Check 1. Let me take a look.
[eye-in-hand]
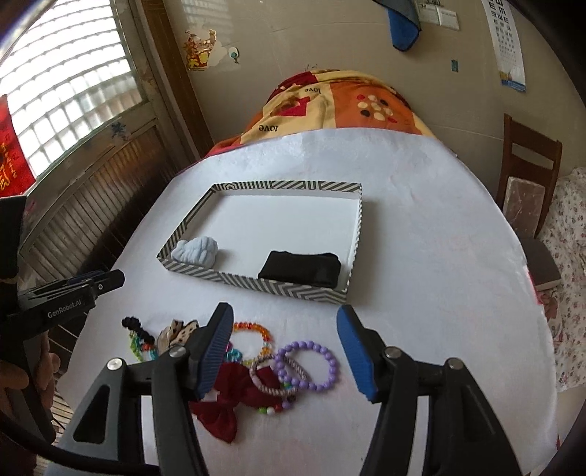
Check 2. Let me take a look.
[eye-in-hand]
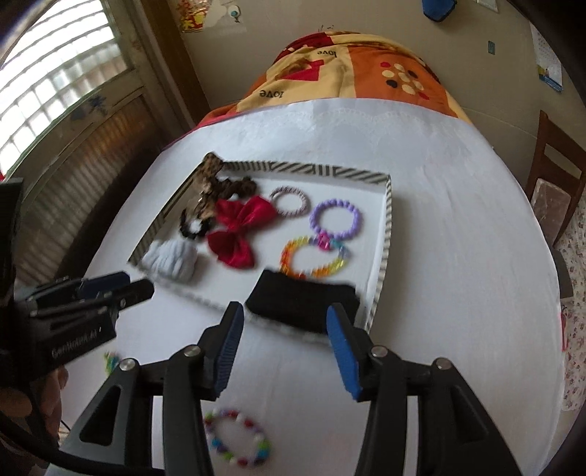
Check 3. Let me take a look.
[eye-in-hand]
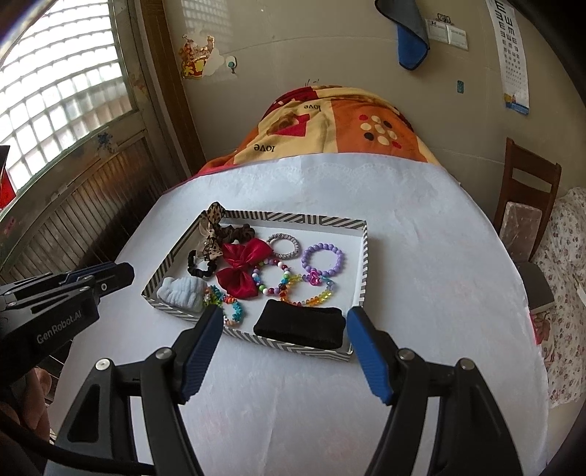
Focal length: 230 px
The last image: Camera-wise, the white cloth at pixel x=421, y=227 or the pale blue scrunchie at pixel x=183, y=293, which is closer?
The pale blue scrunchie
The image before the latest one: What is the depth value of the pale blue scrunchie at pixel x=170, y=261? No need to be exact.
About 0.26 m
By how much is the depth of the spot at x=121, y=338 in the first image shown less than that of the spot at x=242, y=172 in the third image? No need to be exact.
0.22 m
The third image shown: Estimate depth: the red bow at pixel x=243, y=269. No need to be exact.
About 0.35 m
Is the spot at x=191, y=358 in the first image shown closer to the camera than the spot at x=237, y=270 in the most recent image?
Yes
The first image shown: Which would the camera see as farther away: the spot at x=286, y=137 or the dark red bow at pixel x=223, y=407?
The spot at x=286, y=137
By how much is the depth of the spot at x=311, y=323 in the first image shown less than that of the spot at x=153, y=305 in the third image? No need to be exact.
0.05 m
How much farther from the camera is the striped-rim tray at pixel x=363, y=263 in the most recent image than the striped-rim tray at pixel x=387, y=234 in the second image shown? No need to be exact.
0.09 m
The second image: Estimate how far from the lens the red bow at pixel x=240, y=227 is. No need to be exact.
About 0.29 m
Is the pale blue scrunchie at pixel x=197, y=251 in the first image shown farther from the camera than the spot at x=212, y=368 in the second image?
Yes
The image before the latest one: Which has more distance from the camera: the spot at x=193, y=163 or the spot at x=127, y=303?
The spot at x=193, y=163
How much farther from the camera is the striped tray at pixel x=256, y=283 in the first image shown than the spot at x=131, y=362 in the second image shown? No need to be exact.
0.23 m
